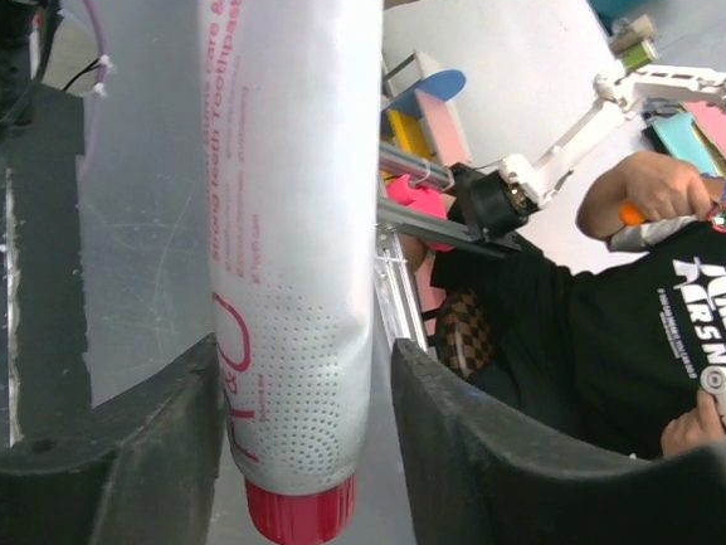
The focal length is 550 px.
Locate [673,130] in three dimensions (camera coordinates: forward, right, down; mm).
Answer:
(1867, 1014, -466)

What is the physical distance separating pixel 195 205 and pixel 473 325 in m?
0.669

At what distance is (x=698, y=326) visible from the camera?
914 mm

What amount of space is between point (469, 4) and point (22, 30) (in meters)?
2.381

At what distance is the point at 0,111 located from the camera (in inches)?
16.23

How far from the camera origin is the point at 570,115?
7.138 ft

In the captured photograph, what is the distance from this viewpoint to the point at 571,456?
66mm

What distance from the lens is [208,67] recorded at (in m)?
0.094

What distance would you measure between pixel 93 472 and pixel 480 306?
1.086m

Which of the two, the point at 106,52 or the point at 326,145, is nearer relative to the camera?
the point at 326,145

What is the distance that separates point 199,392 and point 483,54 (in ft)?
8.347

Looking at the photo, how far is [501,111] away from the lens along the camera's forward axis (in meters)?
2.324

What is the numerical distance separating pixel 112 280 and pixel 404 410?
1.280ft

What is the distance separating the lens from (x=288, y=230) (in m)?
0.092

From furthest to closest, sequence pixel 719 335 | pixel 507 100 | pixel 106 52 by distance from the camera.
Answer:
pixel 507 100, pixel 719 335, pixel 106 52

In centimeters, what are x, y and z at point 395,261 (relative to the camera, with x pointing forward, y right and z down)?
(78.2, 4.4, -1.6)

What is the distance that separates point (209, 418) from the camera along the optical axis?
0.114 m

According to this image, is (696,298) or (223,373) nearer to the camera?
(223,373)

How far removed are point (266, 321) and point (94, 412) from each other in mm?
32

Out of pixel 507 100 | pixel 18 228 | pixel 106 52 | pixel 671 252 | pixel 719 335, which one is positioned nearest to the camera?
pixel 18 228

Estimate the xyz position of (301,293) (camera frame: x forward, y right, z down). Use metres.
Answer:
(0.096, -0.011, 0.004)

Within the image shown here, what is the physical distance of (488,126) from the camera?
2.342 m

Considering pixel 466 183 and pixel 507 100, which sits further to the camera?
pixel 507 100
